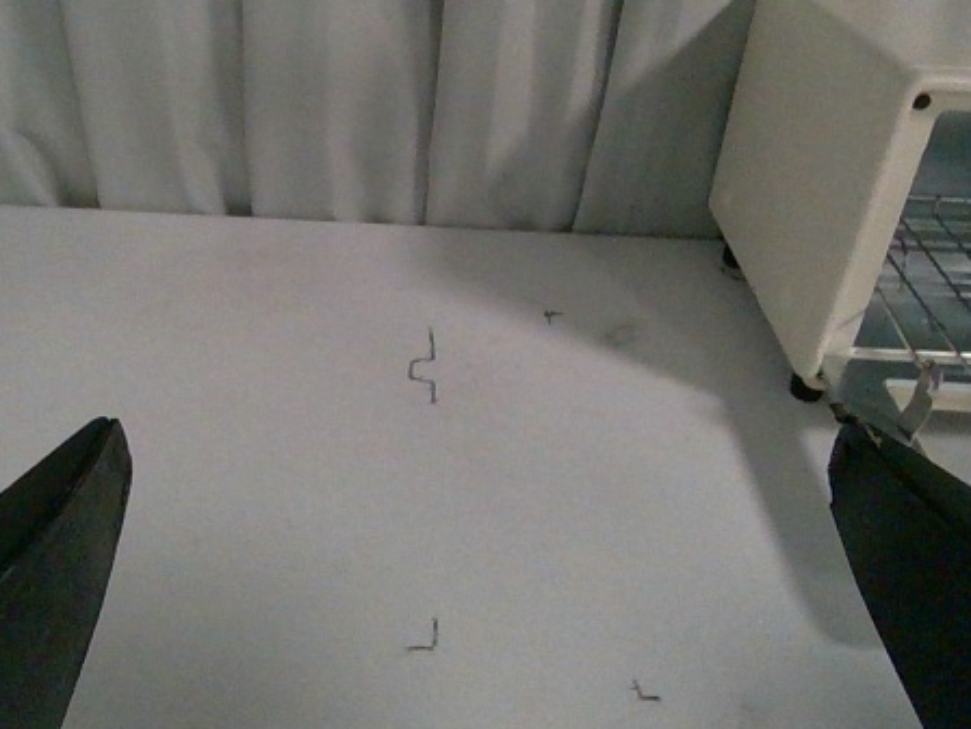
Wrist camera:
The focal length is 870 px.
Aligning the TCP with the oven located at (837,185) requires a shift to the right.
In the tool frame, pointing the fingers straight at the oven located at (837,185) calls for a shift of 0.225 metres right and 0.126 metres down.
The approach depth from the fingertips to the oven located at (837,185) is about 0.320 metres.
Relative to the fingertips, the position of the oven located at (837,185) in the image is higher.
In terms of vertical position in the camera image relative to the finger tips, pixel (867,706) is further down.
